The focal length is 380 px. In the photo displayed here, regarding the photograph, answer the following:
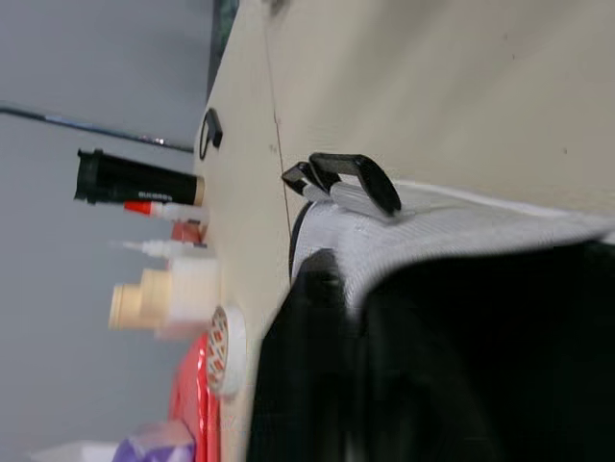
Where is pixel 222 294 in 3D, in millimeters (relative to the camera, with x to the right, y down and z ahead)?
(-100, 74, 445)

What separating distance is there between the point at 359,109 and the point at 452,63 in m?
0.07

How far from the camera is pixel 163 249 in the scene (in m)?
0.48

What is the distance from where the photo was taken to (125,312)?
0.46 meters

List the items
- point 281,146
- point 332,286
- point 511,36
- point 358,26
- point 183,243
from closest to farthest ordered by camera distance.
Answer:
point 332,286
point 511,36
point 358,26
point 281,146
point 183,243

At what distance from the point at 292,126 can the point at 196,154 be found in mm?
491

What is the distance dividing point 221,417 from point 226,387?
5.3cm

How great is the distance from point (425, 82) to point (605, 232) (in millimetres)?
113

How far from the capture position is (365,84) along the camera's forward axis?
225 mm

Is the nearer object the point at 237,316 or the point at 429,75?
the point at 429,75

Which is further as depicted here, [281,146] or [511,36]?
[281,146]

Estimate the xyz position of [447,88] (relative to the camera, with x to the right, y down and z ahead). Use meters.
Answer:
(0.061, -0.063, 0.164)

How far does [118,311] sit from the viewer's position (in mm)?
463

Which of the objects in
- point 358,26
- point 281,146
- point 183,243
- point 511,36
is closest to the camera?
point 511,36

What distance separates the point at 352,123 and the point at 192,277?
29.3cm

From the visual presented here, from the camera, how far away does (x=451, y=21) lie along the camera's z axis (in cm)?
16.8

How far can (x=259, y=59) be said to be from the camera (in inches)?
17.58

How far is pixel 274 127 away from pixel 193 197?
30.1 cm

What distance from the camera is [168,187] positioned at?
60.3 cm

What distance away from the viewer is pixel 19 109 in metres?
0.89

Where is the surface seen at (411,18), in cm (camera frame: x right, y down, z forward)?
(5.4, -11.0, 19.3)

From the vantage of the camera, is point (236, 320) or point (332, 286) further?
point (236, 320)

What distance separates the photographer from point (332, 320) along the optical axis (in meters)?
0.06
